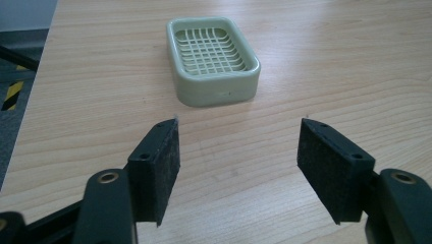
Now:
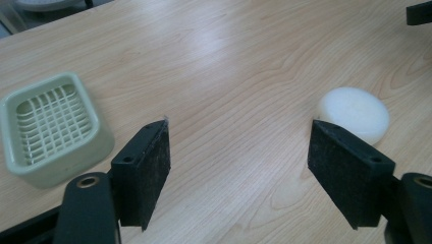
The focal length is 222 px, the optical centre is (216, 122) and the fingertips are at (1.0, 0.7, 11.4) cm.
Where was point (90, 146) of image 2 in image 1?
[242, 81]
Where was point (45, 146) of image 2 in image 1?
[199, 70]
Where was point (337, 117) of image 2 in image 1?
out of view
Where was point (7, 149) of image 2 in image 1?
[176, 56]
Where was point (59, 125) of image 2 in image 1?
[212, 57]
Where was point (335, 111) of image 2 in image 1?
out of view
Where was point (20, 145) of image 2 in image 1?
[182, 60]
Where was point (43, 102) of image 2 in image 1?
[195, 36]
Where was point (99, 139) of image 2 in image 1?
[250, 80]
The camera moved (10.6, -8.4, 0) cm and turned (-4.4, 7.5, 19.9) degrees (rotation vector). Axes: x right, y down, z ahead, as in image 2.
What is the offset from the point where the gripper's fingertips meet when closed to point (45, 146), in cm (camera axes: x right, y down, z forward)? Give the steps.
In image 1: (199, 70)
Lens distortion: small
Without the rotation = (199, 70) rotated by (4.4, -7.5, -19.9) degrees = (149, 65)
Shift in x = 149 − 45 = 104 px
Pixels from centre = 149 − 216 = -67 px
Depth = (focal length × move right − pixels from centre × move ahead) / shift = (222 × 10.6 − (-67) × 0) / 104 = (2353.2 − 0) / 104 = 2353.2 / 104 = 22.6 cm
Right of the camera ≈ -17.6 cm
Down from the camera ≈ 2.6 cm
Offset = (right, down, depth) − fingertips = (-17.6, 2.6, 22.6) − (1.0, 0.7, 11.4) = (-18.6, 1.9, 11.2) cm
Between the fingers? no
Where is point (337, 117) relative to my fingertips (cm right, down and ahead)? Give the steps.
In image 1: out of view, so can't triangulate
Estimated depth ≈ 21.1 cm
Right of the camera = (x − centre x) × depth / focal length = (337 − 216) × 21.1 / 222 = 11.5 cm
Down from the camera = (y − centre y) × depth / focal length = (117 − 122) × 21.1 / 222 = -0.5 cm
Offset = (right, down, depth) − fingertips = (11.5, -0.5, 21.1) − (1.0, 0.7, 11.4) = (10.5, -1.2, 9.7) cm
Between the fingers? no
